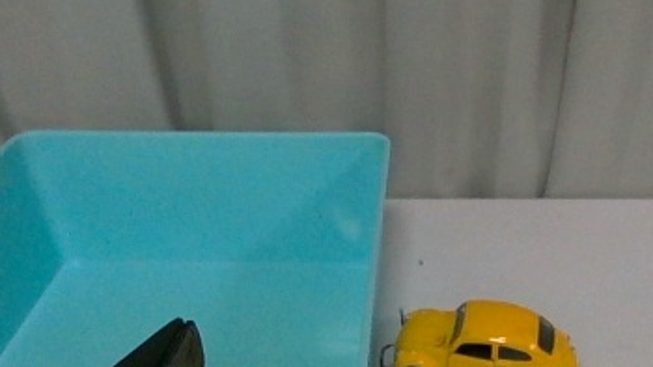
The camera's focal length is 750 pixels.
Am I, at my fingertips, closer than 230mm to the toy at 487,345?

No

